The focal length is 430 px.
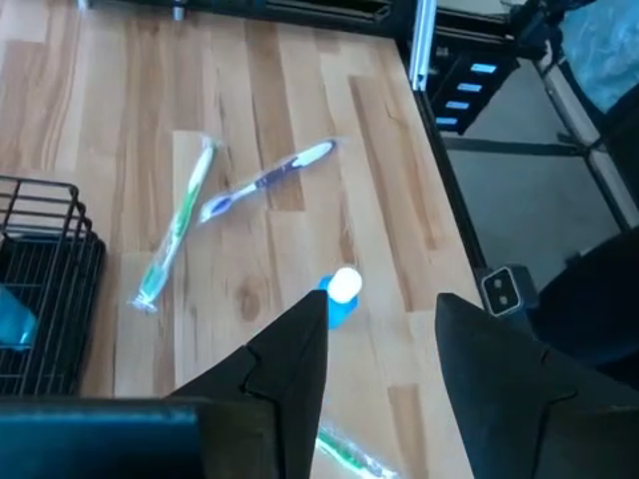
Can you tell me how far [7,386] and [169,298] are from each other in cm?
12.5

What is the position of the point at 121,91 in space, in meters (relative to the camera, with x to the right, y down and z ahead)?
(-0.213, -0.161, 0.479)

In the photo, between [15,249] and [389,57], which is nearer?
[15,249]

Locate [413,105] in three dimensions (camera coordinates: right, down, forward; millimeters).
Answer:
(130, -184, 589)

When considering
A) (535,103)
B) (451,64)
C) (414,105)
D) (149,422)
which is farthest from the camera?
(535,103)

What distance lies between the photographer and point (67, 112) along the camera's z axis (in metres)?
0.449

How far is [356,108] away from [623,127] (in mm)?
2133

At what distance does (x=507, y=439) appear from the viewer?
6.8cm

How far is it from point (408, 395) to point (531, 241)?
5.103 ft

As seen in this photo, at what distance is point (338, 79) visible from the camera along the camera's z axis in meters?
0.575

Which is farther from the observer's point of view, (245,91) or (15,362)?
(245,91)

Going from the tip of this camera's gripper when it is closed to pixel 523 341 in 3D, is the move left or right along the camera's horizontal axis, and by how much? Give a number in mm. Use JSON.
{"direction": "right", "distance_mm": 20}

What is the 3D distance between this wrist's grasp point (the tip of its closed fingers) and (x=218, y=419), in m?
0.074

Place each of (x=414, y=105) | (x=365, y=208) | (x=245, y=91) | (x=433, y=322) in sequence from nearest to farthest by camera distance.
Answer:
(x=433, y=322)
(x=365, y=208)
(x=245, y=91)
(x=414, y=105)

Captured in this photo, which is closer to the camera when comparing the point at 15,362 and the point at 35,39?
the point at 15,362

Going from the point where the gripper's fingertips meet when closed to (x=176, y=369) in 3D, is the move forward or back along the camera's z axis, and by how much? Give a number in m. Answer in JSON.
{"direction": "forward", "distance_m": 0.248}

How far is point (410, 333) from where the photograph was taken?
0.422m

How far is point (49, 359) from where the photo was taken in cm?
32.4

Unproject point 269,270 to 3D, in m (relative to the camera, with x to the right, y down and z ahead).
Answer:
(-0.047, 0.030, 0.419)

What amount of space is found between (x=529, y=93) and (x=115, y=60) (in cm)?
231.0

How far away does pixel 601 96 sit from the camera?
2.155m

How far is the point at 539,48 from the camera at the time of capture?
2.332 ft

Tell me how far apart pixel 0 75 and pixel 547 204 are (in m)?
1.942

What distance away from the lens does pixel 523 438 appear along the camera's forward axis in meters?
0.063

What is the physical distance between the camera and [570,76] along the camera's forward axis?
7.654ft

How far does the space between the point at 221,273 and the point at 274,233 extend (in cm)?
6.8

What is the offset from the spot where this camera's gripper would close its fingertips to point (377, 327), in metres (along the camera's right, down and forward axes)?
(0.040, 0.066, 0.308)
